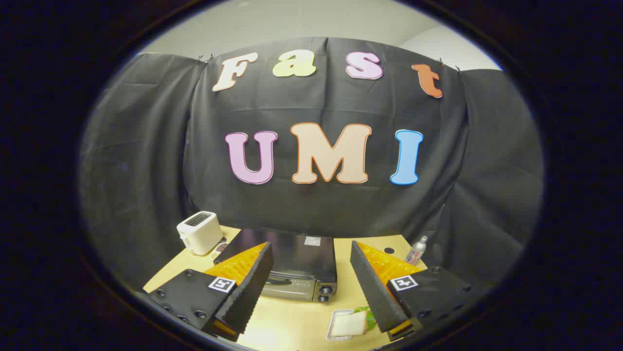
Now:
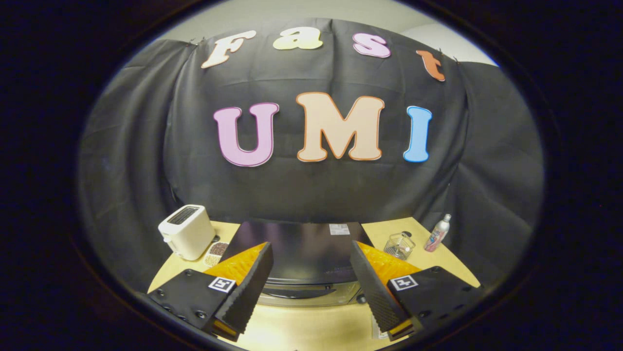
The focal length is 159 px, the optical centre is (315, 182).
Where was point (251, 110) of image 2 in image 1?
[255, 137]
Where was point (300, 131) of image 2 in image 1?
[294, 157]
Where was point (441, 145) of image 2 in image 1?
[433, 165]
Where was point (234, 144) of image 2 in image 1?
[242, 164]
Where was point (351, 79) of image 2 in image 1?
[341, 107]
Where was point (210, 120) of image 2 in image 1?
[223, 141]
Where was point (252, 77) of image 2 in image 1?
[256, 106]
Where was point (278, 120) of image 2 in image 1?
[277, 146]
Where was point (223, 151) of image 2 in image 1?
[233, 170]
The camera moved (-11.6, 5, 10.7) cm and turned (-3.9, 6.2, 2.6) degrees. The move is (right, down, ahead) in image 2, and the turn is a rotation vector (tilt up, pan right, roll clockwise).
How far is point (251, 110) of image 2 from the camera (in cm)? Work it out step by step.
Match in image 1: (255, 137)
Lens distortion: too large to triangulate
Depth by eye ≈ 54.0 cm
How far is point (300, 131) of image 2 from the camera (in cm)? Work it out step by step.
Match in image 1: (294, 157)
Lens distortion: too large to triangulate
Depth by eye ≈ 58.3 cm
